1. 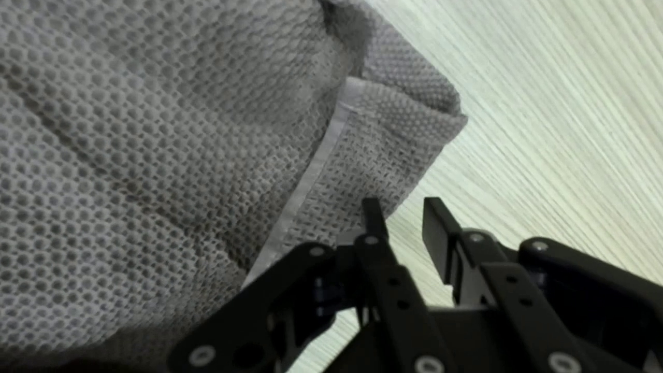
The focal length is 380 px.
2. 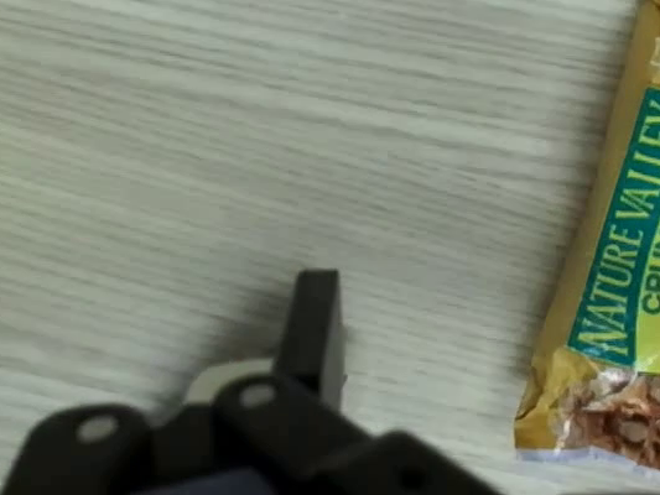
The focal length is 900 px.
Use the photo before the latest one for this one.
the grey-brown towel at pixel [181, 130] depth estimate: 16.3 centimeters.
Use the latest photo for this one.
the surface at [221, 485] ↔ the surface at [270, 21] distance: 14.2 centimeters.
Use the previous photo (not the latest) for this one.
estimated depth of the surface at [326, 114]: 18.1 centimeters.
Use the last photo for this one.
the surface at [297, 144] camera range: 23.3 centimeters.
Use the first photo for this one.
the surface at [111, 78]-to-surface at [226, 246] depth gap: 3.4 centimeters.
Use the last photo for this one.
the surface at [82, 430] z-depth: 11.1 centimeters.
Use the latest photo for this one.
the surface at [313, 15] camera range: 22.2 centimeters.
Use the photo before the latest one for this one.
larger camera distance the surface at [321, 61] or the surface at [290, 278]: The surface at [321, 61].
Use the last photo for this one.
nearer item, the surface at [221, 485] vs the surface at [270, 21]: The surface at [221, 485].
